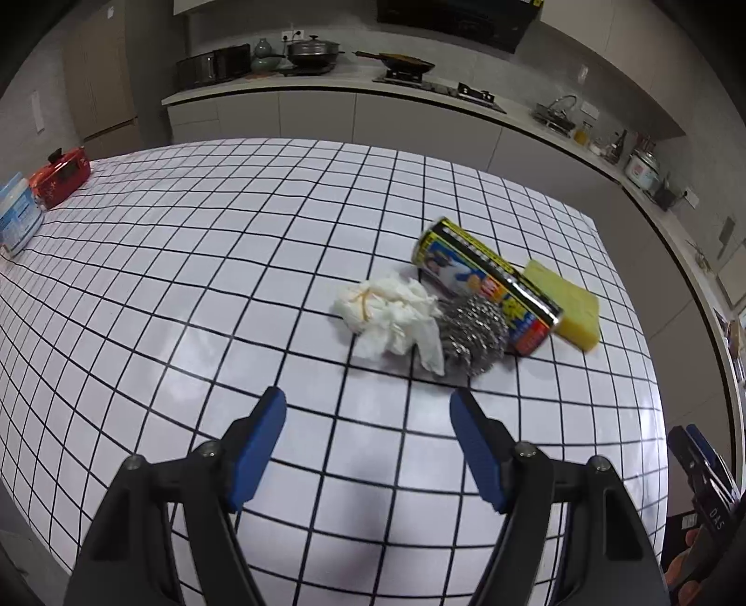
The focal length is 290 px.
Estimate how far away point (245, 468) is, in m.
0.071
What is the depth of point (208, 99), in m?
1.147
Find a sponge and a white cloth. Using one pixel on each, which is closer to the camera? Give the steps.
Sponge: pixel (578, 325), depth ≈ 22.4 cm
White cloth: pixel (392, 314), depth ≈ 19.3 cm
Compare the depths: 19.3 < 22.4
Closer: white cloth
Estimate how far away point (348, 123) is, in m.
1.255
